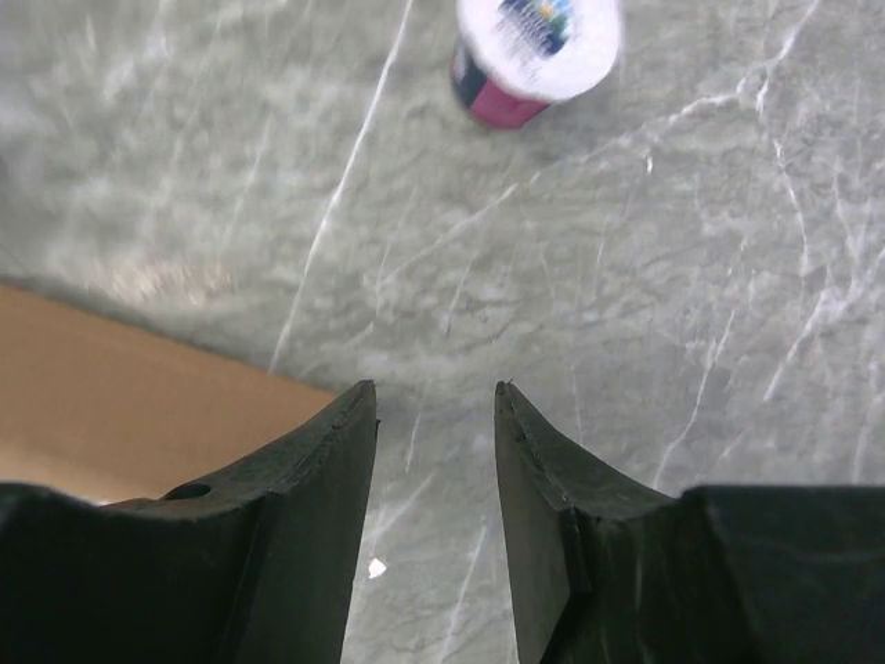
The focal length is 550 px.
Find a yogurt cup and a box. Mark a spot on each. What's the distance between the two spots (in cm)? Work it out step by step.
Yogurt cup: pixel (527, 54), depth ≈ 22.6 cm
Box: pixel (118, 411), depth ≈ 24.1 cm
Gap across the image ≈ 23.6 cm
Depth gap = 24.1 - 22.6 = 1.5 cm
Total distance = √(gap across the image² + depth gap²) = √(23.6² + 1.5²) = 23.6 cm
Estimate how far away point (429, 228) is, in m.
0.280
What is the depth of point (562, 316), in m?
0.296
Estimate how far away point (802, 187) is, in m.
0.336
